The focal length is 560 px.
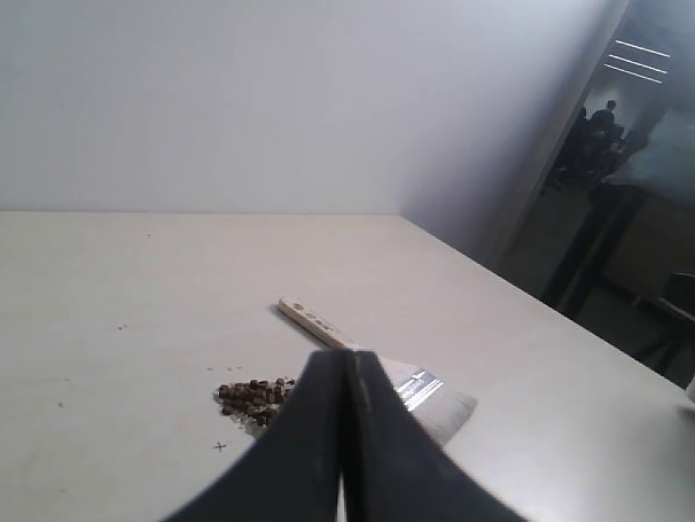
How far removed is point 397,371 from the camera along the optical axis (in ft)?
1.948

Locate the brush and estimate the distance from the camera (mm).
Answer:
(413, 387), 577 mm

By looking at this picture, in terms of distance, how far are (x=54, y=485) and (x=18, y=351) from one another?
0.437 ft

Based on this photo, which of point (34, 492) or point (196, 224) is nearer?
point (34, 492)

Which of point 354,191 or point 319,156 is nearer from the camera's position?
point 319,156

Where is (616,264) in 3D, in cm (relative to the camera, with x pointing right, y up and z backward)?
(94.3, -1.1, -200.8)

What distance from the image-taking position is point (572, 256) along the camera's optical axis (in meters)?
1.816

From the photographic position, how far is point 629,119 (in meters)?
1.396

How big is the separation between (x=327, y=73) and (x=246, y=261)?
31.2 cm

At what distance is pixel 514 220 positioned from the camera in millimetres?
1507

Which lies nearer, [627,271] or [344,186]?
[344,186]

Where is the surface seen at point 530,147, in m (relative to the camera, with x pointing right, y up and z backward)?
(0.437, 0.272, -1.352)

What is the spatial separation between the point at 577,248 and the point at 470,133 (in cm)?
83.5

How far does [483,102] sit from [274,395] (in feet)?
2.739

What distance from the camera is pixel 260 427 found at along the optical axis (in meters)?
0.448

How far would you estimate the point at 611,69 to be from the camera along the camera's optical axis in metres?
1.330

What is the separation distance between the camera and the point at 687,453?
0.650m

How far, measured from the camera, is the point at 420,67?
0.942 meters
